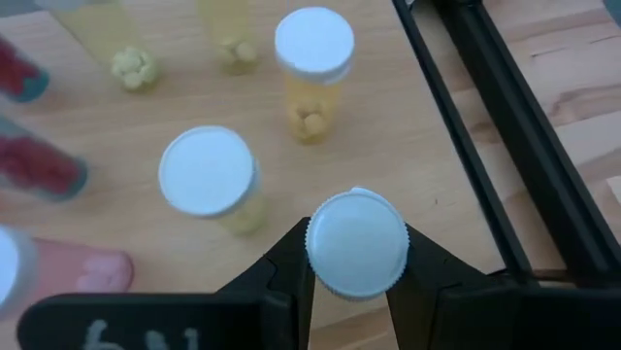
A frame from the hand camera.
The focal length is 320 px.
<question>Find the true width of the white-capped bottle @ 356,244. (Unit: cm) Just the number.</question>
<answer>2.7</answer>
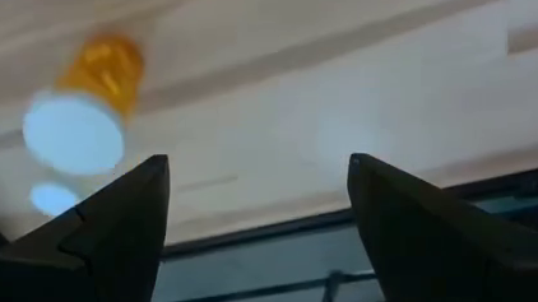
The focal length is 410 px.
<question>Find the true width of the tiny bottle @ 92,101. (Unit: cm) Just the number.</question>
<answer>3.8</answer>
